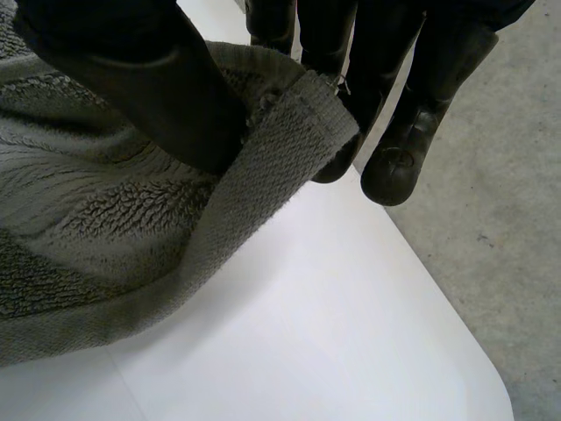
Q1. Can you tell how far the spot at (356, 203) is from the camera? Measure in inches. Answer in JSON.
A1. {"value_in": 21.1}

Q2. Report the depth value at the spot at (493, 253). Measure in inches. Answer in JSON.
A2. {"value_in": 22.1}

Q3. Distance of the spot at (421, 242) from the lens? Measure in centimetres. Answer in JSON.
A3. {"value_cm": 61.1}

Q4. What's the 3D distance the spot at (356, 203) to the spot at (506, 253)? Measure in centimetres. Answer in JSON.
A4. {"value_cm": 26.0}

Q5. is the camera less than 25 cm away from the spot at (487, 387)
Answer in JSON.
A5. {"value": false}

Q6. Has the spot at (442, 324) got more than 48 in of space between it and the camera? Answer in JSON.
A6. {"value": false}

